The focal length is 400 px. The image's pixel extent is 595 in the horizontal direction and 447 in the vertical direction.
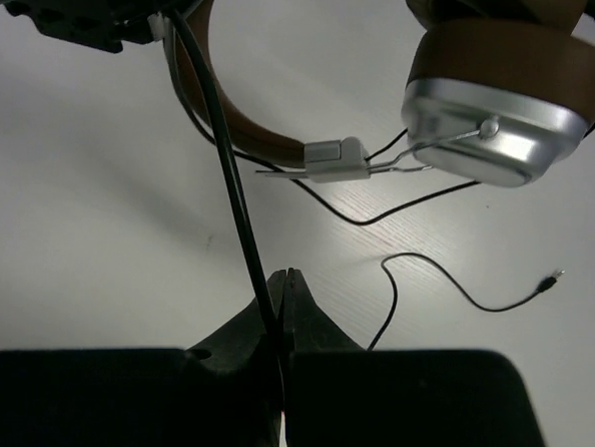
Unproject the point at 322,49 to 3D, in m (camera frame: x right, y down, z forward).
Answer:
(0.024, -0.173, 0.393)

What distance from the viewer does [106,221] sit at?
346 millimetres

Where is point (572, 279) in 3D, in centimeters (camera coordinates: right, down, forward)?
(28.9, 5.9, 40.9)

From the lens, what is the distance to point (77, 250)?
1.114ft

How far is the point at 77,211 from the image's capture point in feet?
1.125

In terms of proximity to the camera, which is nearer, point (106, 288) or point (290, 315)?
point (290, 315)

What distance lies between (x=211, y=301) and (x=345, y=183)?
16.5 centimetres

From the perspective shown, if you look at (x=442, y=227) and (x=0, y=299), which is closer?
(x=0, y=299)

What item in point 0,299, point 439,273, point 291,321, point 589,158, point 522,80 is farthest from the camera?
point 589,158

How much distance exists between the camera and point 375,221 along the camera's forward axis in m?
0.383

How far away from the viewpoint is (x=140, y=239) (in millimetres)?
349

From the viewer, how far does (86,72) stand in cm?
35.7

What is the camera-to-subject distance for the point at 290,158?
0.616 ft

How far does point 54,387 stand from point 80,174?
1.188 ft

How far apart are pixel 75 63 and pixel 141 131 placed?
8.5cm

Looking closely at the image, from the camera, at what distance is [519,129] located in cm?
14.1

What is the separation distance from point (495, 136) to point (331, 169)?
0.227 ft

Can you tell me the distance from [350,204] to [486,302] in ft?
0.555

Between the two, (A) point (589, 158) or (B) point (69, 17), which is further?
(A) point (589, 158)

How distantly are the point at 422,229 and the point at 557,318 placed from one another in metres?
0.173

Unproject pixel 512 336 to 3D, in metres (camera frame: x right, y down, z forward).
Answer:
(0.216, 0.113, 0.392)

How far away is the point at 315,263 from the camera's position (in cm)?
37.0

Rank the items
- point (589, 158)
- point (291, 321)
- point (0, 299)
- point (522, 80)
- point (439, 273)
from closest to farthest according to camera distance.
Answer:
point (291, 321)
point (522, 80)
point (0, 299)
point (439, 273)
point (589, 158)
